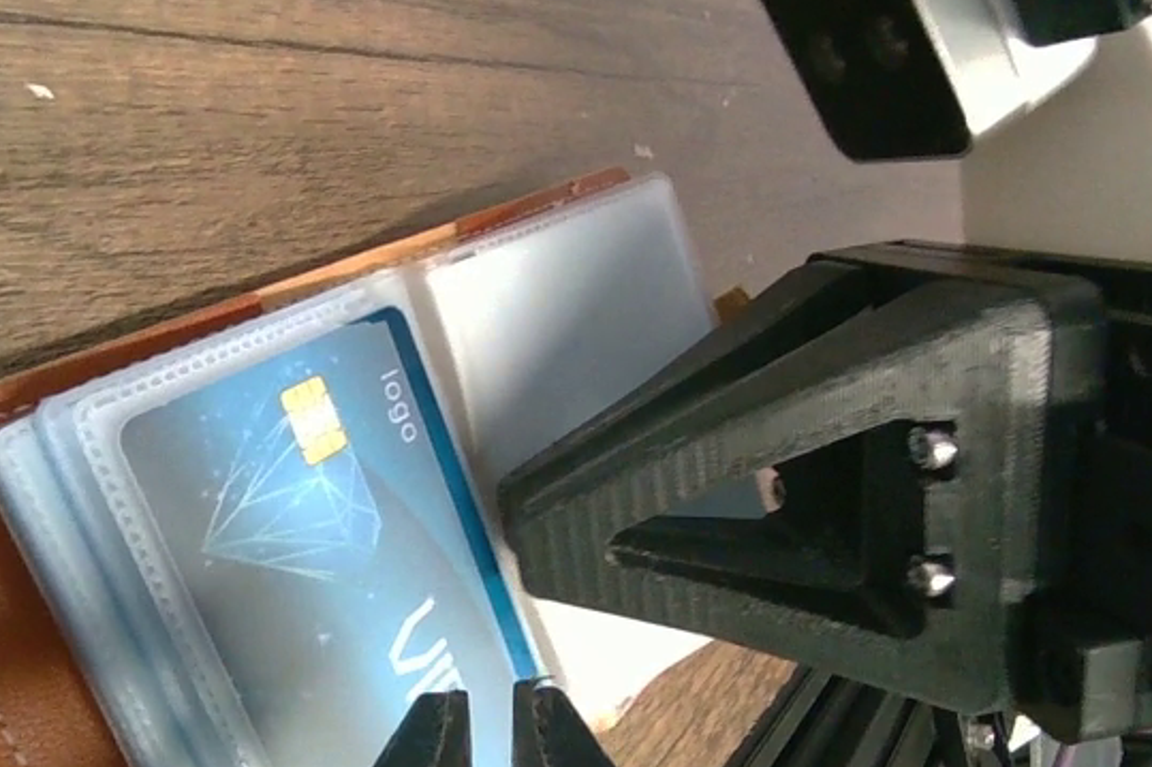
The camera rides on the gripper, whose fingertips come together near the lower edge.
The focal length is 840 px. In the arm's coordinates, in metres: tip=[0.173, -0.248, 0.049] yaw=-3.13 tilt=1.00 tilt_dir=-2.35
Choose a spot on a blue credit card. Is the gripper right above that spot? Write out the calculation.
Blue credit card: at (304, 490)
Where the gripper would land: (333, 717)
Gap right in the image ~ -0.007 m
Gap up in the image ~ 0.030 m
Image right, in the arm's axes = (cos(yaw), sin(yaw)) = (cos(-3.13), sin(-3.13)) = (-1.000, -0.012)
Image up, in the arm's axes = (-sin(yaw), cos(yaw)) = (0.012, -1.000)
Move = gap right * image right + gap up * image up = -0.007 * (-1.000, -0.012) + 0.030 * (0.012, -1.000) = (0.007, -0.030) m
New position = tip + move = (0.173, -0.248) + (0.007, -0.030) = (0.180, -0.278) m
Distance to move = sqrt(0.007**2 + (-0.030)**2) = 0.031 m
Lined up (within 0.02 m)? 0.031 >= 0.02, so no
